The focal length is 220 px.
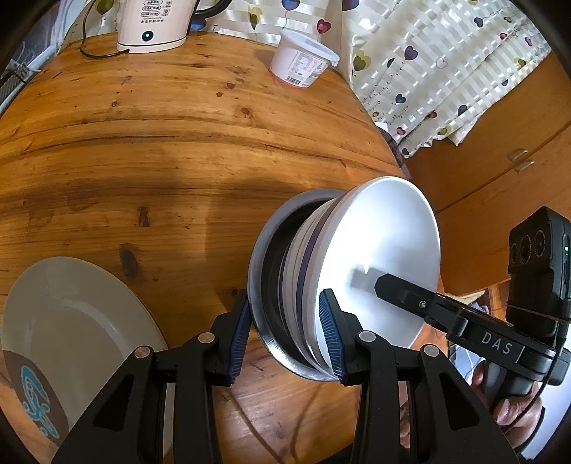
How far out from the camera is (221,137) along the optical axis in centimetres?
21.4

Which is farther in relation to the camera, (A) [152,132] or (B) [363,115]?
(B) [363,115]

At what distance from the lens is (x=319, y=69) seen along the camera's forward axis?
30.0 centimetres

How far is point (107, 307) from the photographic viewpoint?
0.311ft

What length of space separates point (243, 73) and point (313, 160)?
0.21 m

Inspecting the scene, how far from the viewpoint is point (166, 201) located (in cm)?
16.5

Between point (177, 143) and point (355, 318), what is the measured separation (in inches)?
8.48

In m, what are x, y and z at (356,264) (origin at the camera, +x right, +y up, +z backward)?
(0.053, -0.019, -0.154)

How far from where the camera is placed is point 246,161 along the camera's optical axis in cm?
21.7

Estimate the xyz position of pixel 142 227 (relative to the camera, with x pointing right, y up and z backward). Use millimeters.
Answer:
(-113, 9, -148)

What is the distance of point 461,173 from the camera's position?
695mm

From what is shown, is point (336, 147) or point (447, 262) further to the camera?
point (447, 262)

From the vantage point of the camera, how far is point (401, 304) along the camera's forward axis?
130mm

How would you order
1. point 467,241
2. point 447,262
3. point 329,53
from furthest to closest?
point 447,262 > point 467,241 > point 329,53

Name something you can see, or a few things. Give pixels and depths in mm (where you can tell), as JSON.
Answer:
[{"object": "round wooden table", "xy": [178, 143], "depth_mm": 188}, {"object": "pale plate", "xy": [71, 321]}]

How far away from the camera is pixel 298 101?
316 mm

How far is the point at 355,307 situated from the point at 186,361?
0.426 ft
